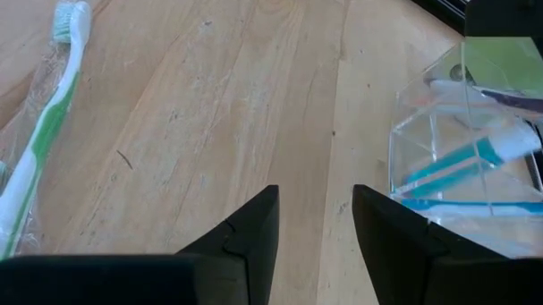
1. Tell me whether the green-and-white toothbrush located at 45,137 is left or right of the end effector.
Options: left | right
left
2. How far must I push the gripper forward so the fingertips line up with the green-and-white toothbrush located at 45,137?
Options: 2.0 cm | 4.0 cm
4.0 cm
